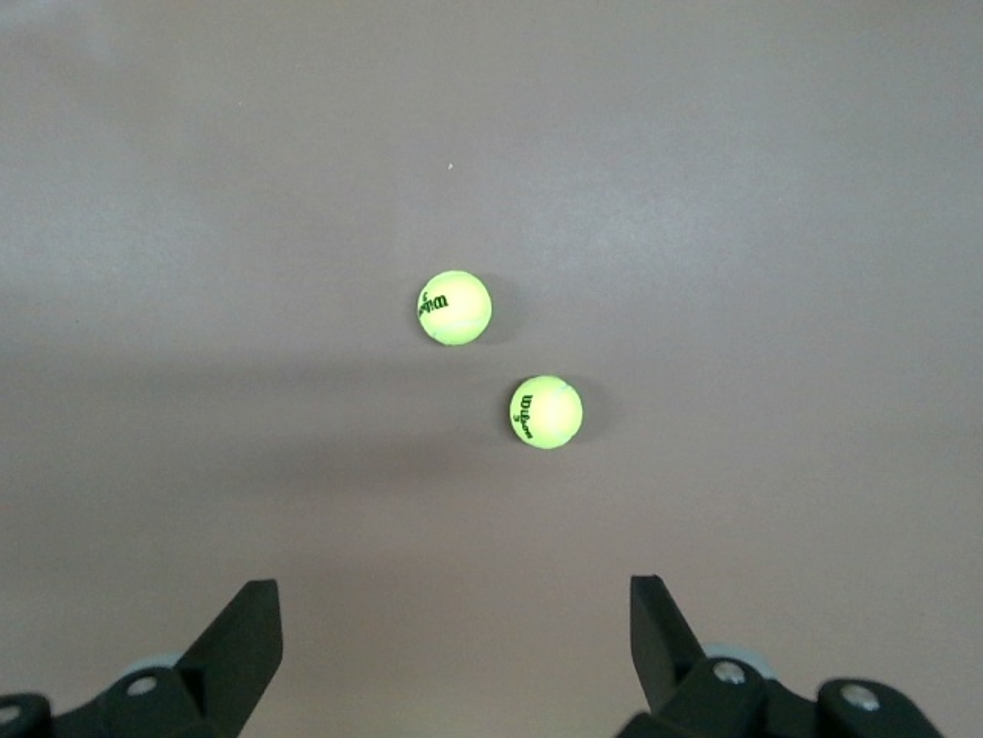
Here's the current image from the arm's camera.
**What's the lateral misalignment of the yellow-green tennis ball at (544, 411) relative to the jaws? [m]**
Estimate: 0.059 m right.

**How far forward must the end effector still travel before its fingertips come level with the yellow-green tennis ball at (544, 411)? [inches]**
14.7 in along the approach axis.

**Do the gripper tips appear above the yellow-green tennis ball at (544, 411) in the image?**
No.

